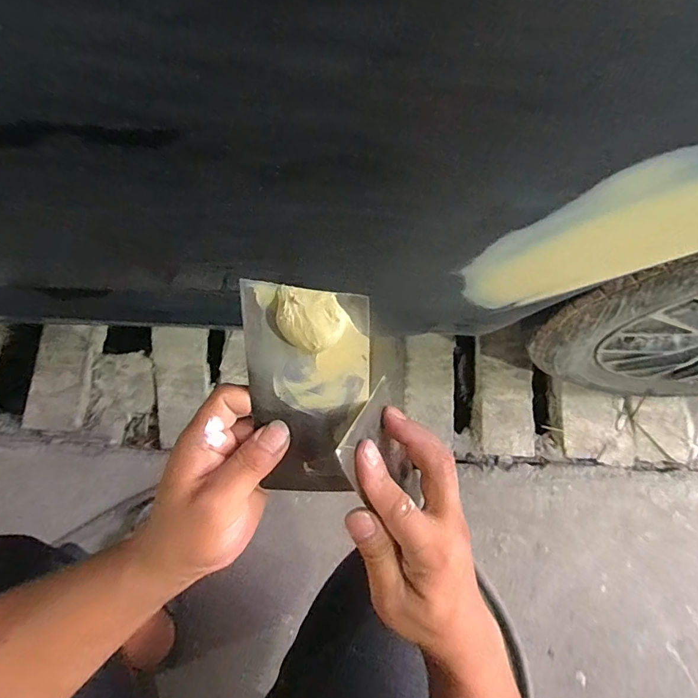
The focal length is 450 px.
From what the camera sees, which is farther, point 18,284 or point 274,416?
point 18,284

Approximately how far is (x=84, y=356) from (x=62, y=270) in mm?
202

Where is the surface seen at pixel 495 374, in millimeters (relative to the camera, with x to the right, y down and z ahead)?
(298, 52, 921)

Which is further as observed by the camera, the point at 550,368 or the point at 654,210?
the point at 550,368

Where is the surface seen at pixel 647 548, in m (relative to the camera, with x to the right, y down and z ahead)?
(0.518, 0.347, 0.788)

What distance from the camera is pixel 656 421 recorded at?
0.882 metres

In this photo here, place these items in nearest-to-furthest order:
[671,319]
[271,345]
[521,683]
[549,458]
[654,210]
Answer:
[271,345]
[654,210]
[671,319]
[521,683]
[549,458]

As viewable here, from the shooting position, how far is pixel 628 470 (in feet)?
2.785

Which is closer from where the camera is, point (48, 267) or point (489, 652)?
point (489, 652)

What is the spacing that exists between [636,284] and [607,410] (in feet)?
1.612

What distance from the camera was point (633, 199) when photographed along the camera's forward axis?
290mm

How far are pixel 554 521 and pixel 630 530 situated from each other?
0.138 m

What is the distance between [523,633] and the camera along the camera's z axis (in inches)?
29.24

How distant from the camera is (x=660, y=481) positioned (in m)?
0.834

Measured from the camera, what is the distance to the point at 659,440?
0.870 meters

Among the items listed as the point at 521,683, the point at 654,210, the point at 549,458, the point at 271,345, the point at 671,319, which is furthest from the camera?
the point at 549,458

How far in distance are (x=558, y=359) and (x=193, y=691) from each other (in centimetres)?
76.8

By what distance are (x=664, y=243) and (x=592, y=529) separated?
24.95 inches

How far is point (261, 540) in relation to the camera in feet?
2.590

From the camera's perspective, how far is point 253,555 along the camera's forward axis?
78.5 centimetres

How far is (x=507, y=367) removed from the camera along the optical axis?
0.923m

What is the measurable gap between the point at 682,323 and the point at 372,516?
0.523m

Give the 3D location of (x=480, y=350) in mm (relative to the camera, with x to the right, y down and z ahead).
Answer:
(274, 4, 945)
